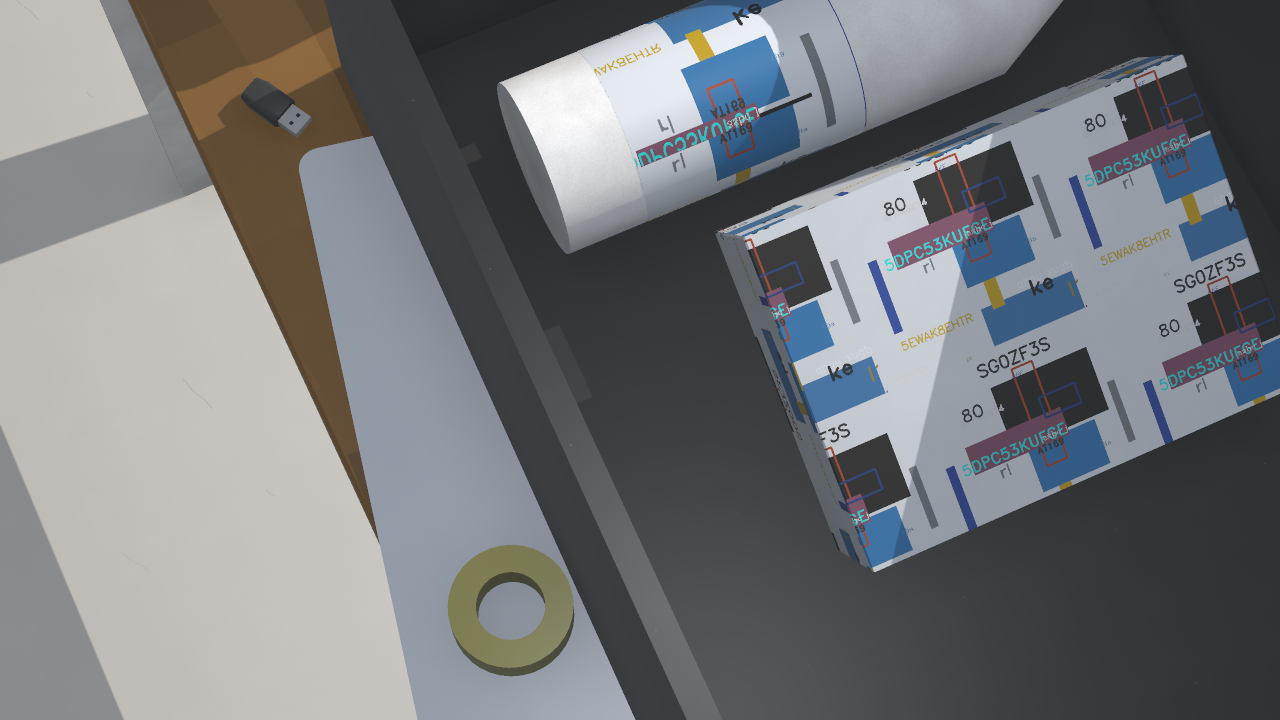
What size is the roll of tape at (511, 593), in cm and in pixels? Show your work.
Actual size ≈ 6.1 cm
Edge pixels: (511, 545), (511, 675)
Size in pixels = 675 - 545 = 130 px
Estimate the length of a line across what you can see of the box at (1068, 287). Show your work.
Actual size ≈ 22.4 cm
Edge pixels: (783, 406), (1239, 217)
Size in pixels = √((1239 - 783)² + (406 - 217)²) = 494 px
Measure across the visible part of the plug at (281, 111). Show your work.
Actual size ≈ 3.5 cm
Edge pixels: (247, 87), (304, 127)
Size in pixels = √((304 - 247)² + (127 - 87)²) = 70 px
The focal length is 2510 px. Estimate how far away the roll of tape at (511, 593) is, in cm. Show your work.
Distance = focal length · actual size / size in pixels = 2510 · 6.1 / 130 = 117.8 cm
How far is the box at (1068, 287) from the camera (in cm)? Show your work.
Distance = focal length · actual size / size in pixels = 2510 · 22.4 / 494 = 113.8 cm
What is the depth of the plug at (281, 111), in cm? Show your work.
Distance = focal length · actual size / size in pixels = 2510 · 3.5 / 70 = 125.5 cm
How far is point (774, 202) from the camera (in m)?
1.241
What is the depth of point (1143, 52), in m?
1.269
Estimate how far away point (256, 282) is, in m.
1.904
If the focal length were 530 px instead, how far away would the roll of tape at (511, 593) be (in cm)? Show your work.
Distance = focal length · actual size / size in pixels = 530 · 6.1 / 130 = 24.9 cm
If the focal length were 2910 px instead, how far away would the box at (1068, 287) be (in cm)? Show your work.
Distance = focal length · actual size / size in pixels = 2910 · 22.4 / 494 = 132.0 cm
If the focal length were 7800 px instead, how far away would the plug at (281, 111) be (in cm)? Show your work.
Distance = focal length · actual size / size in pixels = 7800 · 3.5 / 70 = 390.0 cm
